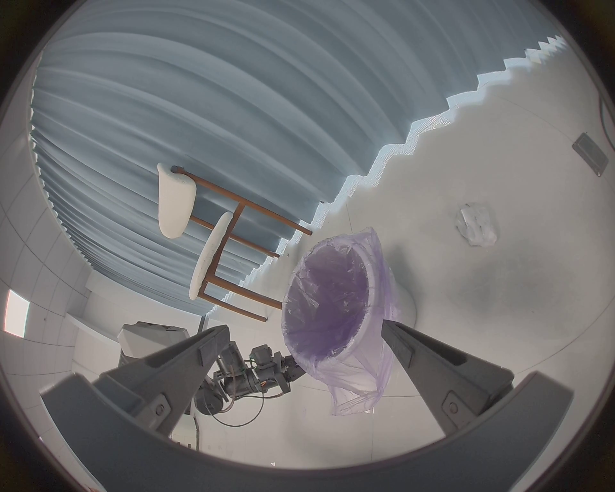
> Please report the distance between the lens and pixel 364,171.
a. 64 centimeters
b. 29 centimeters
a.
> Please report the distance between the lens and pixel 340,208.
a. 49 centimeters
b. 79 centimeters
b.
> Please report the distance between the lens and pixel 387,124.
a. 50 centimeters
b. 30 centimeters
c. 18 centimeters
a.
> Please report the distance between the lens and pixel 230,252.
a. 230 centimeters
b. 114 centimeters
b.
